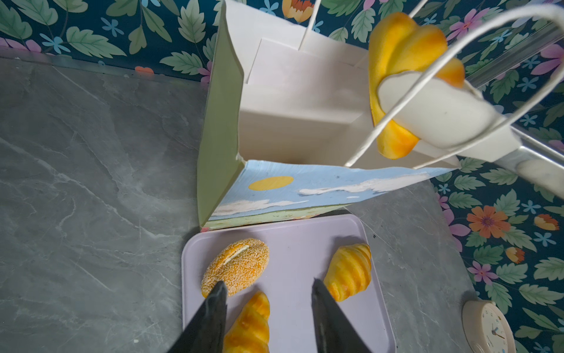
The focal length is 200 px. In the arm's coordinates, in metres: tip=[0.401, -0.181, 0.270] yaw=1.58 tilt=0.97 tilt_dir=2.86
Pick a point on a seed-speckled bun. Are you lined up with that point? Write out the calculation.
Seed-speckled bun: at (238, 266)
Spot straight below the gripper: (206, 285)
Error right in the image ≈ 0.036 m
Error up in the image ≈ 0.023 m
Image right, in the arm's axes = (cos(yaw), sin(yaw)) = (cos(1.58), sin(1.58)) = (-0.009, 1.000)
Image up, in the arm's axes = (-sin(yaw), cos(yaw)) = (-1.000, -0.009)
Move = error right × image right + error up × image up = 0.036 × (-0.009, 1.000) + 0.023 × (-1.000, -0.009) = (-0.023, 0.036) m
New position = tip + move = (0.401, -0.181) + (-0.023, 0.036) = (0.378, -0.145) m
Length of the move = √((-0.023)² + 0.036²) = 0.043 m
Lined up (within 0.02 m)? 0.043 ≥ 0.02, so no
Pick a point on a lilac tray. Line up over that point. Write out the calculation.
Lilac tray: at (304, 241)
Spot straight below the gripper: (206, 285)
Error right in the image ≈ 0.181 m
Error up in the image ≈ 0.070 m
Image right, in the arm's axes = (cos(yaw), sin(yaw)) = (cos(1.58), sin(1.58)) = (-0.009, 1.000)
Image up, in the arm's axes = (-sin(yaw), cos(yaw)) = (-1.000, -0.009)
Move = error right × image right + error up × image up = 0.181 × (-0.009, 1.000) + 0.070 × (-1.000, -0.009) = (-0.072, 0.180) m
New position = tip + move = (0.401, -0.181) + (-0.072, 0.180) = (0.329, -0.001) m
Length of the move = √((-0.072)² + 0.180²) = 0.194 m
Lined up already (within 0.02 m)? 0.194 ≥ 0.02, so no
